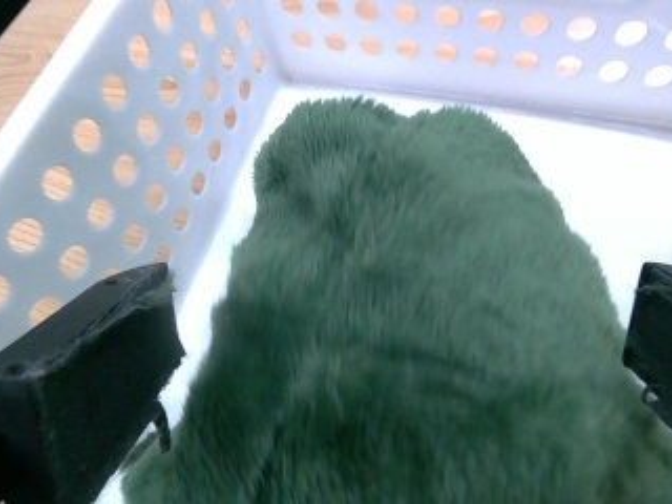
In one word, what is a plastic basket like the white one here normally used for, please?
Storage
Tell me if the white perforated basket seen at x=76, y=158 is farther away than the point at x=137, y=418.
Yes
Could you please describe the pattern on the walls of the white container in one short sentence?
The walls have rows of round holes.
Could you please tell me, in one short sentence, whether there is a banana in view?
No, there is no banana in view.
